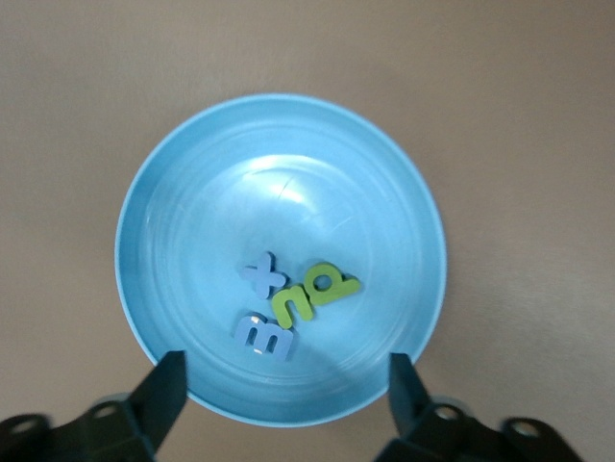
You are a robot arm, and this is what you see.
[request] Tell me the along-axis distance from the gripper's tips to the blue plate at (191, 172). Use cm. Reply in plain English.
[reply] Looking down the gripper's axis, the fingertips are behind the blue plate at (191, 172) by 7.7 cm.
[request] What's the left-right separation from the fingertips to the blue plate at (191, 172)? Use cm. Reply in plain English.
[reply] The side-to-side move that centers the gripper on the blue plate at (191, 172) is 6.4 cm to the left.
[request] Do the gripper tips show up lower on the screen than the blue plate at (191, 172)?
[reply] Yes.
